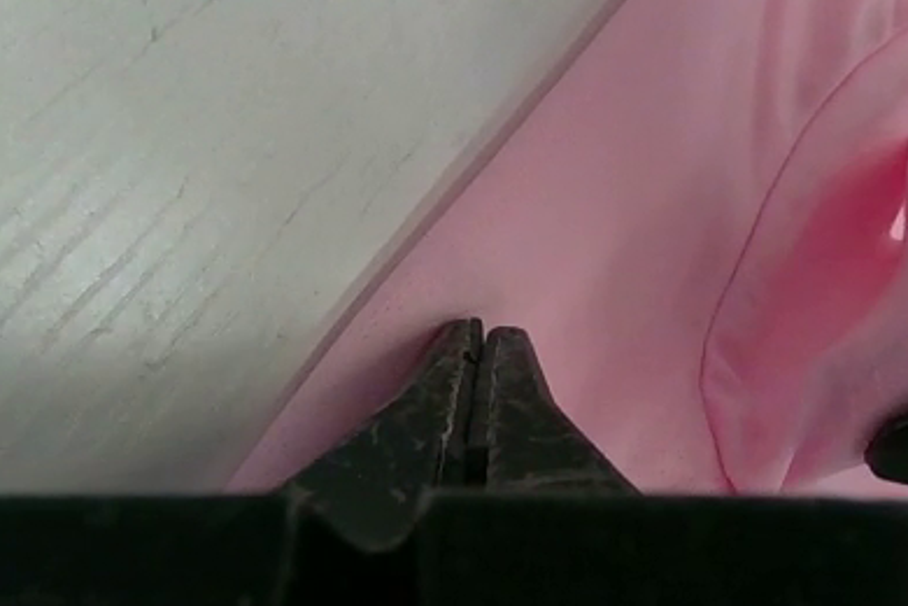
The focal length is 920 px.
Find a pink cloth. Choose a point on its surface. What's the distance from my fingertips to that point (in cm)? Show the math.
Where the fingertips would meet: at (487, 347), depth ≈ 14.9 cm
Pink cloth: at (727, 224), depth ≈ 22.0 cm
Forward = object depth - fingertip depth = 22.0 - 14.9 = 7.1 cm
Right of the fingertips ≈ 5.5 cm
Down from the fingertips ≈ -2.1 cm
Total distance = √(forward² + right² + down²) = √(7.1² + 5.5² + (-2.1)²) = 9.2 cm
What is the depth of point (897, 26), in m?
0.276
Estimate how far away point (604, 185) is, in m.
0.182
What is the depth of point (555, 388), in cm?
17.0
